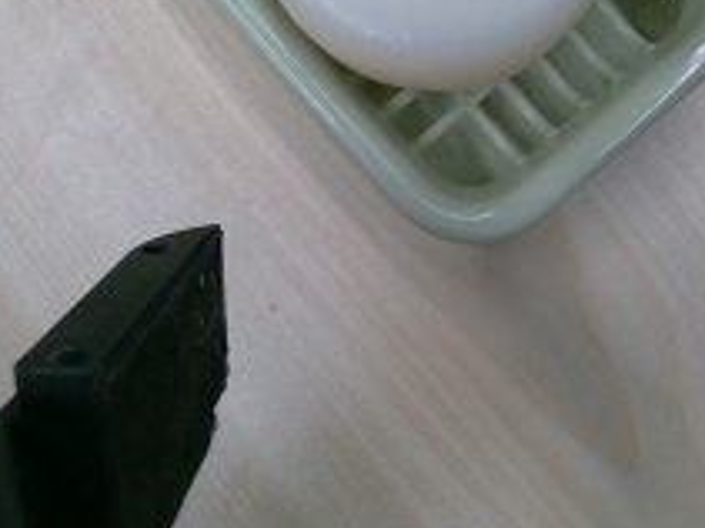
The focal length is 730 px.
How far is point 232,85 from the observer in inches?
6.79

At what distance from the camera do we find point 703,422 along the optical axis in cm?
17.4

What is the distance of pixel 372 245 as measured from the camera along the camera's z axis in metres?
0.17

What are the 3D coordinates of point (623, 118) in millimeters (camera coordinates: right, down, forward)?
(51, -27, 133)

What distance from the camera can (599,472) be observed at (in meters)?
0.18

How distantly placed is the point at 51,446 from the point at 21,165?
129 mm

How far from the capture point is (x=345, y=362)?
0.18 metres

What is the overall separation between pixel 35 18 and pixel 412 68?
104 mm

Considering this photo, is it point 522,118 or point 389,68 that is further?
point 522,118

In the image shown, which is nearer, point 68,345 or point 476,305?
point 68,345

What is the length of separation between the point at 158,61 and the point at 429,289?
0.277 ft

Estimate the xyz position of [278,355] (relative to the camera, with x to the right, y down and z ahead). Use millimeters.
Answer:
(-18, 22, 182)

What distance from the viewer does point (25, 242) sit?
18.3 cm

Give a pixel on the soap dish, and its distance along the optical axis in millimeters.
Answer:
[479,148], 157 millimeters

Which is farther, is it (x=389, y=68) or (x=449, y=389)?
(x=449, y=389)

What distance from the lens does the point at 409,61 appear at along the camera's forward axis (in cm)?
12.1

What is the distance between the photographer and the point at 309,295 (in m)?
0.18

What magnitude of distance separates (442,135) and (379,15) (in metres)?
0.04
